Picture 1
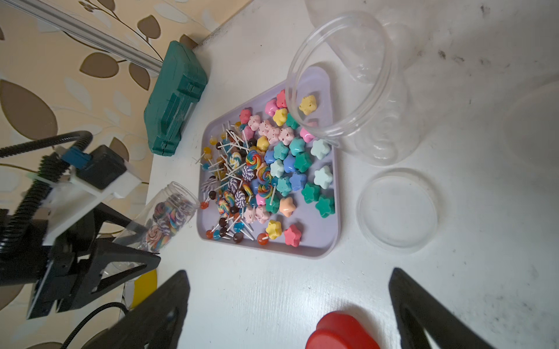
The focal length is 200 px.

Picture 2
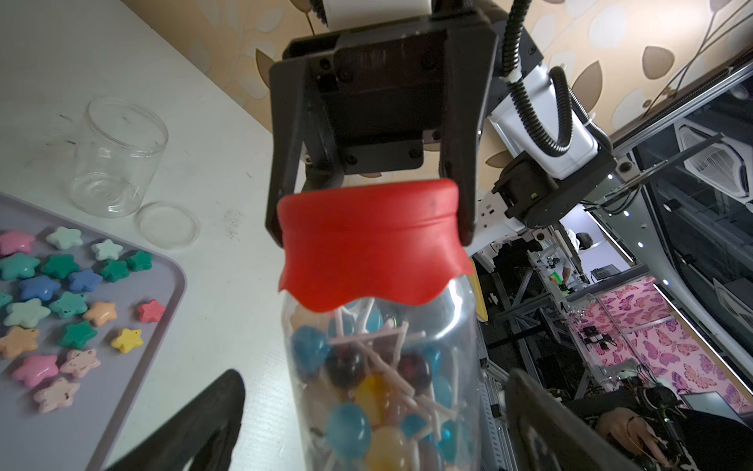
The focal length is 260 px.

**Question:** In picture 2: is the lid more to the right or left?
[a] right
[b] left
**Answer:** b

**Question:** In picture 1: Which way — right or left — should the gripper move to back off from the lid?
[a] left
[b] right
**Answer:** a

